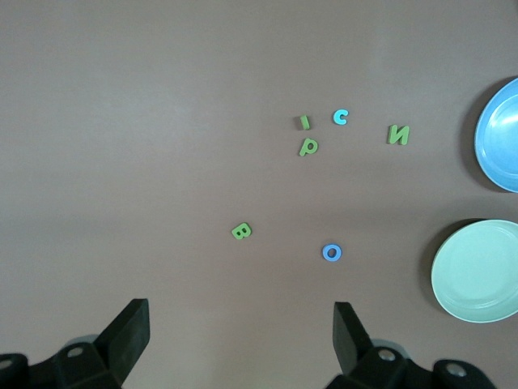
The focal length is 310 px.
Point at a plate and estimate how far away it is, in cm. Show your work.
Pixel: (475, 263)
Endpoints: (474, 223), (474, 322)
Size in pixels = 322 - 223 = 99 px
Physical size ≈ 18.9 cm
Distance from the camera = focal length · physical size / size in pixels = 310 · 18.9 / 99 = 59.2 cm
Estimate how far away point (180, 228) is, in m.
0.582
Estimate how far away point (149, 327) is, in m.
0.153
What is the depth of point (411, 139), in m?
0.544
